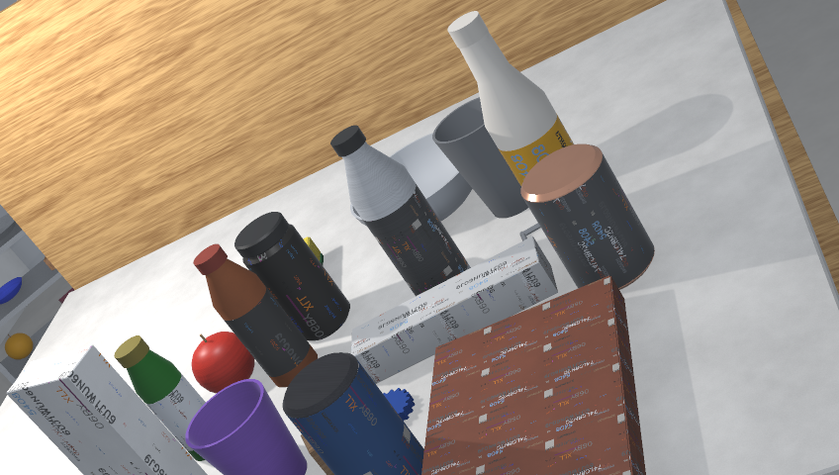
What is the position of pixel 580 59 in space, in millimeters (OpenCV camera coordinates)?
(194, -215, 1370)

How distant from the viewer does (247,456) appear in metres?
0.934

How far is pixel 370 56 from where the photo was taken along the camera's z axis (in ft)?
4.857

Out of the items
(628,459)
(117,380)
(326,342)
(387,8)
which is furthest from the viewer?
(387,8)

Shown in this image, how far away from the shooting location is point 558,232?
3.024 ft

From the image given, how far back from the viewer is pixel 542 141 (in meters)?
0.981

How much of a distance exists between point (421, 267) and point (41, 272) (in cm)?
204.2

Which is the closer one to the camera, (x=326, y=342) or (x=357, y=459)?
(x=357, y=459)

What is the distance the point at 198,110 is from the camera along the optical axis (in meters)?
1.546

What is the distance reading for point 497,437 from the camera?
832 millimetres

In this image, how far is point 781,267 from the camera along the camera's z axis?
2.810 ft

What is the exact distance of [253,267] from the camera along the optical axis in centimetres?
111.1

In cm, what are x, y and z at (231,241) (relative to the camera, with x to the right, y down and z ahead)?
(-25.1, 0.6, 150.8)

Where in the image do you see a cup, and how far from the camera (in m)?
[479, 159], 1.105 m

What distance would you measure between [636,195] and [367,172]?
25.1 cm

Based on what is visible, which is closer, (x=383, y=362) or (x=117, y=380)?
(x=117, y=380)

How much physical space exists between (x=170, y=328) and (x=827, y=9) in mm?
1931

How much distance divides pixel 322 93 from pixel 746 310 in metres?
0.811
